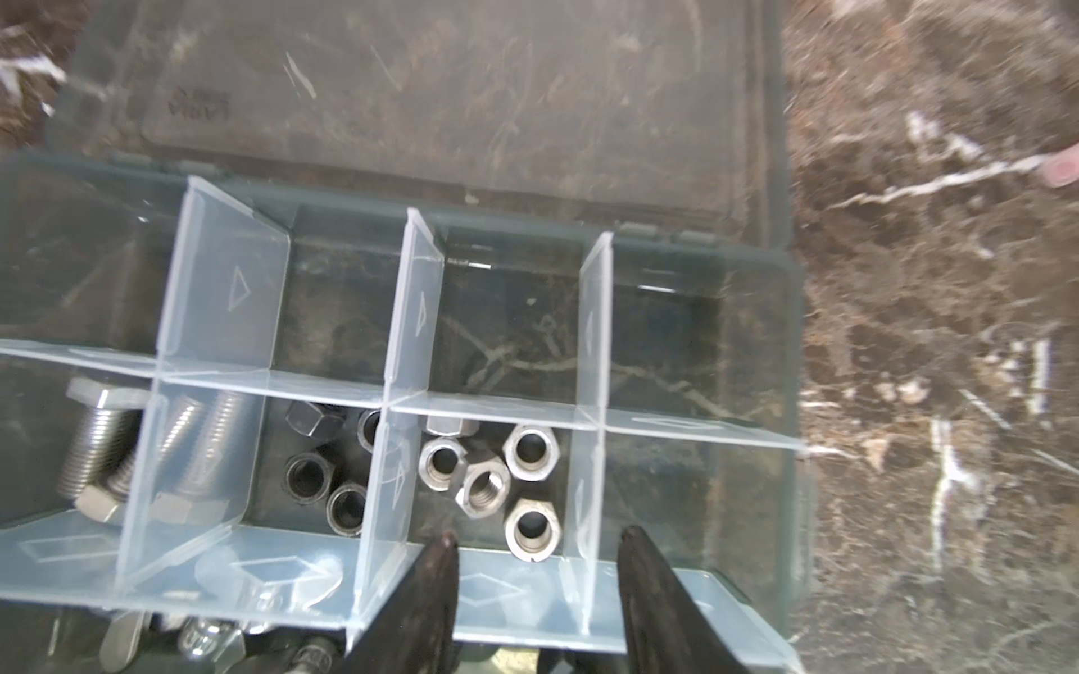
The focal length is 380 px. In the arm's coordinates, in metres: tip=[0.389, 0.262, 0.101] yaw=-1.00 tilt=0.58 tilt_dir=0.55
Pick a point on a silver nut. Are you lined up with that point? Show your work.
Silver nut: at (530, 450)
Where the gripper would land: (532, 476)
Gap right in the image ≈ 0.000 m
Gap up in the image ≈ 0.009 m
Image right, in the arm's axes = (cos(yaw), sin(yaw)) = (cos(-1.00), sin(-1.00)) = (0.540, -0.841)
Image up, in the arm's axes = (-sin(yaw), cos(yaw)) = (0.841, 0.540)
Move = gap right × image right + gap up × image up = 0.000 × (0.540, -0.841) + 0.009 × (0.841, 0.540) = (0.008, 0.005) m
New position = tip + move = (0.389, 0.262) + (0.008, 0.005) = (0.397, 0.267) m
Distance to move = √(0.008² + 0.005²) = 0.009 m
Lined up (within 0.02 m)? 0.009 < 0.02, so yes
